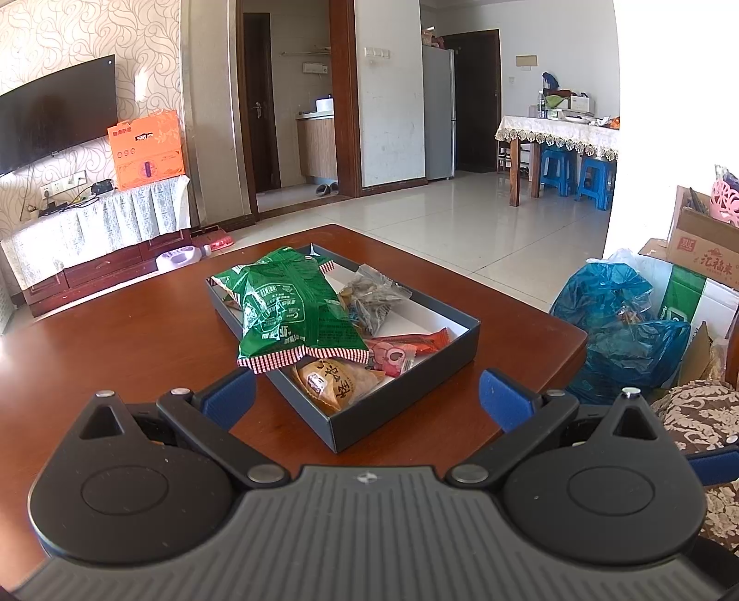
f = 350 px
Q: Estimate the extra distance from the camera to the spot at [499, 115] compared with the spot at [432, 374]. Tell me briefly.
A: Just about 315 centimetres.
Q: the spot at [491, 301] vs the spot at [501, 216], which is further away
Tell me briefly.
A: That would be the spot at [501, 216].
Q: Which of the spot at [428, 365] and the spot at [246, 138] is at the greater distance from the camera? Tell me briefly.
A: My answer is the spot at [246, 138].
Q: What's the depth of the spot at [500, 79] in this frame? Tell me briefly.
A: 326 centimetres from the camera.
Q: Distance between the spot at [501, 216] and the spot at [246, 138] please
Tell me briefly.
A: ~200 centimetres
